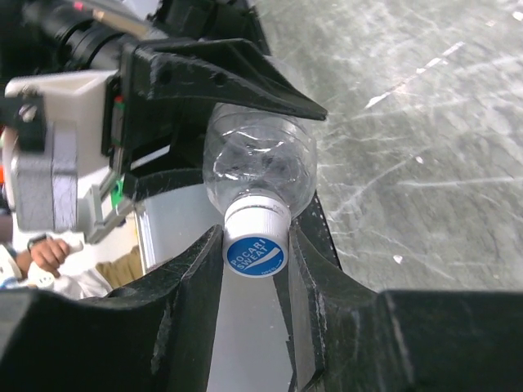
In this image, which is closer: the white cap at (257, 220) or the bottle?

The white cap

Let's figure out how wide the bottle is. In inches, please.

2 in

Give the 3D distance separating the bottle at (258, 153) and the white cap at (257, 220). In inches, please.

2 in

